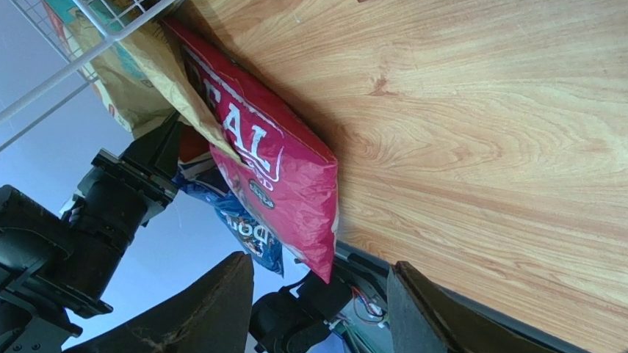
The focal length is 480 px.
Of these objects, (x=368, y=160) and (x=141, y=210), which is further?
(x=141, y=210)

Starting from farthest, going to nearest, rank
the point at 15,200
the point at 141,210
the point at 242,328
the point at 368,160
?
the point at 141,210, the point at 15,200, the point at 368,160, the point at 242,328

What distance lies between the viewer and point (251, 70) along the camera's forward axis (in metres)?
0.374

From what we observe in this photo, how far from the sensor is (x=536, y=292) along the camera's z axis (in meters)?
0.281

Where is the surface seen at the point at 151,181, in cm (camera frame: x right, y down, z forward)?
(-15.4, 0.6, 45.2)

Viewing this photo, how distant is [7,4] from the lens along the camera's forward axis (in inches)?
27.47

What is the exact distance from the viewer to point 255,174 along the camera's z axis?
0.390 m

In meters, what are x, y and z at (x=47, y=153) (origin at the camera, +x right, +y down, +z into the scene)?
(-0.418, -0.036, 0.745)

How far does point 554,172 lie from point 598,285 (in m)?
0.077

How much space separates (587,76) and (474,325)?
0.105m

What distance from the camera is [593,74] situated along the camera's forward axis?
149 mm

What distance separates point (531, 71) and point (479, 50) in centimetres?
2.1

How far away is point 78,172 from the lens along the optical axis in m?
0.768

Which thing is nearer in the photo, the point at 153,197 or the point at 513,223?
the point at 513,223

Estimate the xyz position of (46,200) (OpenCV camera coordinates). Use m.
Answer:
(-0.426, 0.039, 0.754)

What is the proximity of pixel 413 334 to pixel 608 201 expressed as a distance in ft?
0.425

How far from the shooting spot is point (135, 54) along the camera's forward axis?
0.366 m

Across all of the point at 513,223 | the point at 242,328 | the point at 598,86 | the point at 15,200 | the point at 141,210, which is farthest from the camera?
the point at 141,210

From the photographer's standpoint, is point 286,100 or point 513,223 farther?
point 286,100

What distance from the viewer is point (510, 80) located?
6.97 inches

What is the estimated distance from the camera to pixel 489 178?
0.233m

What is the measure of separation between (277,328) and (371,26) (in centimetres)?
44.9

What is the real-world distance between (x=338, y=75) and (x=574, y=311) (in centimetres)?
18.9
